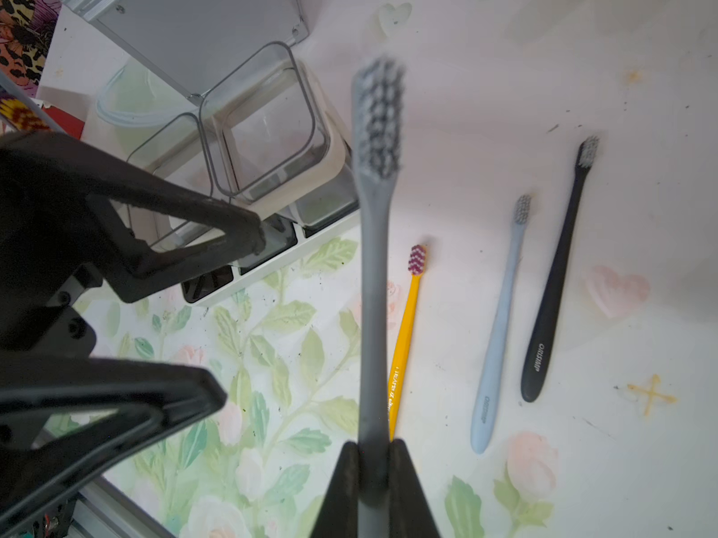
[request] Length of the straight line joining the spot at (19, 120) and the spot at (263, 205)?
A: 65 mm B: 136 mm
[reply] B
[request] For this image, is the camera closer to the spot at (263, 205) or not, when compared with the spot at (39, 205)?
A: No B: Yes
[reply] A
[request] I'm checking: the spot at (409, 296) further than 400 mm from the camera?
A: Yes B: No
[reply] B
